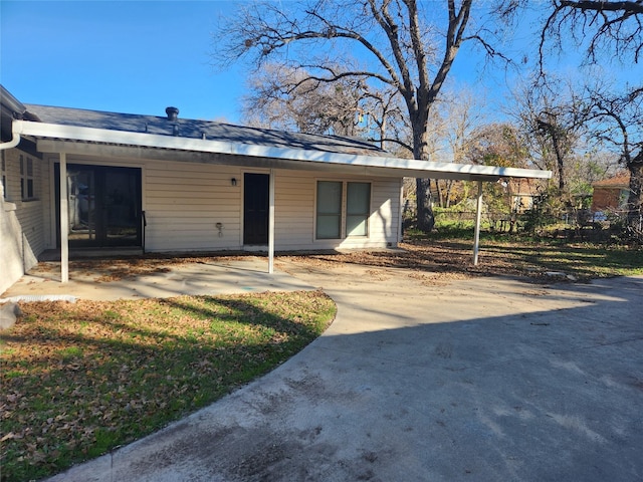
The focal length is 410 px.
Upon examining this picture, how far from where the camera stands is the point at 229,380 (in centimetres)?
346

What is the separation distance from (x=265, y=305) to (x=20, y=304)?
9.76 ft

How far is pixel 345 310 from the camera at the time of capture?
574 centimetres

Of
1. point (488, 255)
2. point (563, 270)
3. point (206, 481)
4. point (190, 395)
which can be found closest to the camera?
point (206, 481)

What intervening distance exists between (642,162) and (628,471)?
51.9ft

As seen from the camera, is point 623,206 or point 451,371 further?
point 623,206

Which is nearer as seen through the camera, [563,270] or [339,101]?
[563,270]

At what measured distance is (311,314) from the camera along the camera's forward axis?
5.42m

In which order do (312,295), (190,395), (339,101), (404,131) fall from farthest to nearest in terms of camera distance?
(404,131) → (339,101) → (312,295) → (190,395)

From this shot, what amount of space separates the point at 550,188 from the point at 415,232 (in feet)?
18.2

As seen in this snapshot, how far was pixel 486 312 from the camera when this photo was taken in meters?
5.89

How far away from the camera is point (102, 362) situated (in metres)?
3.64

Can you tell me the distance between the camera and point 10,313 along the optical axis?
4441 mm

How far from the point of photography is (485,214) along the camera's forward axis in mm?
18688

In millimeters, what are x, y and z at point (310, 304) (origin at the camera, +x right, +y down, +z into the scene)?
(-150, 908, 5902)

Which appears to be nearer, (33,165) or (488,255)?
(33,165)

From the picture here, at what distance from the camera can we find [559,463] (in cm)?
248

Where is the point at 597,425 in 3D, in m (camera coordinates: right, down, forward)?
(1.95, 1.30, 2.93)

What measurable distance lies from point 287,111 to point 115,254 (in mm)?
18675

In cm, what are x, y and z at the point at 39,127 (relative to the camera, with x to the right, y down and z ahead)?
(-344, -139, 506)

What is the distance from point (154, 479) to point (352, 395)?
155 cm

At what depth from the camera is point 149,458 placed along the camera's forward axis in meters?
2.40

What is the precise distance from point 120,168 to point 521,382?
29.6ft
